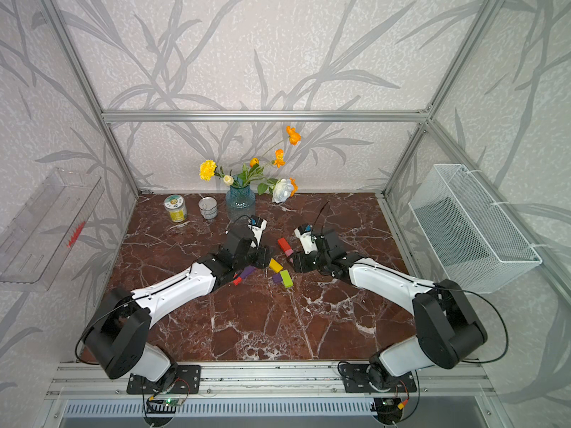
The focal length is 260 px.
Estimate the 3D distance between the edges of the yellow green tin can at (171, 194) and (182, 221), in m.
0.12
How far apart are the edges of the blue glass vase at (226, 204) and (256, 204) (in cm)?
11.7
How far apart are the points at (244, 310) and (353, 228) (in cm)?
56.7
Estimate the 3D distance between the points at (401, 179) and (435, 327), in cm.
88.1
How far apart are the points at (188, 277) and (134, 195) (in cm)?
84.0
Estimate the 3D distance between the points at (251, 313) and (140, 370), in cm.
40.4
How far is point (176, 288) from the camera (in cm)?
51.8
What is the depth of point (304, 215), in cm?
115.6
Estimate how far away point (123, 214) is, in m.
1.18
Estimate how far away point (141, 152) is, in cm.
110.2
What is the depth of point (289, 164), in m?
1.17
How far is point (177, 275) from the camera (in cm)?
54.9
